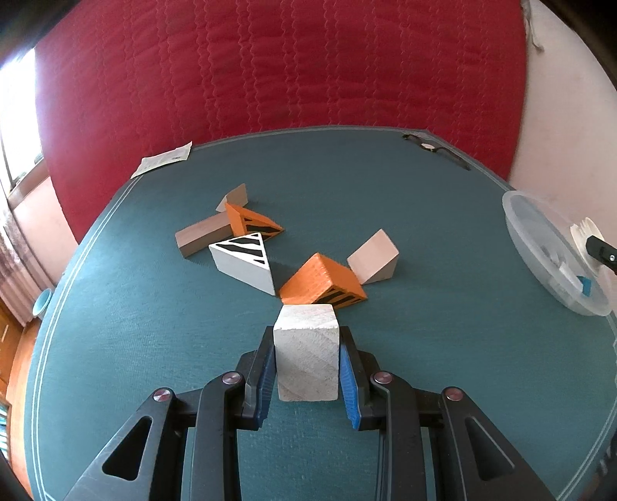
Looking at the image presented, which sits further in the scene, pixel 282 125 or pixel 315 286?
pixel 282 125

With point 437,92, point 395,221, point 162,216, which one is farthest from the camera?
point 437,92

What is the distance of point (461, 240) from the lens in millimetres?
213

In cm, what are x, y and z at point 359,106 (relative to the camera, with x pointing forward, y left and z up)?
(49.7, -12.6, 41.9)

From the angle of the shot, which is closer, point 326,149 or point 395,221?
point 395,221

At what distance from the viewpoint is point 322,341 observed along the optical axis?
0.103 meters

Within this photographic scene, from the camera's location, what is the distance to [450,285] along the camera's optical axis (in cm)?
17.5

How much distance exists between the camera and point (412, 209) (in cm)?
25.0

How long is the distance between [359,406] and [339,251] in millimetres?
150

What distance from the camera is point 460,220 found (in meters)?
0.239

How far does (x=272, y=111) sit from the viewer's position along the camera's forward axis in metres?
0.475

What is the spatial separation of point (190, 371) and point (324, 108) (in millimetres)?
601

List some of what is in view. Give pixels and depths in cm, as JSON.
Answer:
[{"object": "orange wedge", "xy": [322, 281], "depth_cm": 14.9}, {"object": "counter", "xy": [116, 347], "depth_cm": 13.9}, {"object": "plain wedge", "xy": [371, 256], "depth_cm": 18.0}, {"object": "white striped wedge", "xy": [245, 261], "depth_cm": 16.0}, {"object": "long brown block", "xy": [203, 235], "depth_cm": 20.5}, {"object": "pale wooden block", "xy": [306, 350], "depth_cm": 10.3}]

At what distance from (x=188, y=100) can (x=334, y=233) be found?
0.518 meters

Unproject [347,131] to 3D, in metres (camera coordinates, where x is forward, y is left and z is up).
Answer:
(0.480, -0.084, 0.321)

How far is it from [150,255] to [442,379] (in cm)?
28.1

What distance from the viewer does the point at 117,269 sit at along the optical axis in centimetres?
20.0

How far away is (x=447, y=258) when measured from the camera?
0.197 metres
